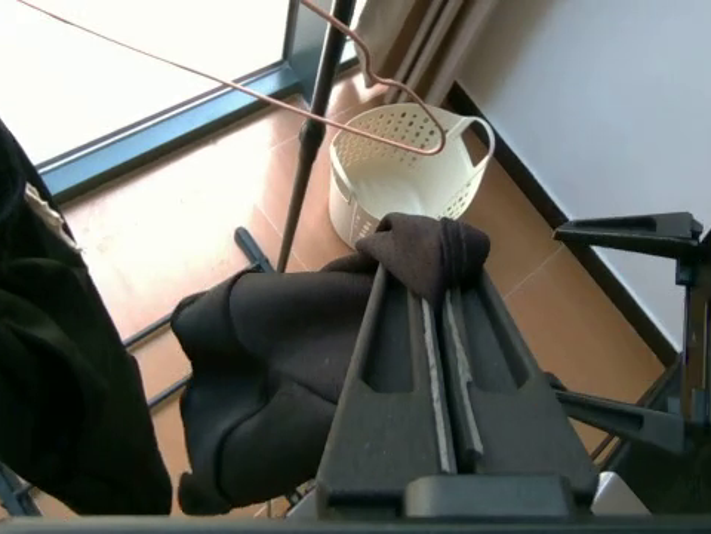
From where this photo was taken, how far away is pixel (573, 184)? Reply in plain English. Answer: 1.57m from the camera.
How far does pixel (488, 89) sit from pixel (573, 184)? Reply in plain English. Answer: Around 0.44m, point to point.
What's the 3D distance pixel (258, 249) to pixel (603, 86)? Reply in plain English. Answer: approx 1.09m
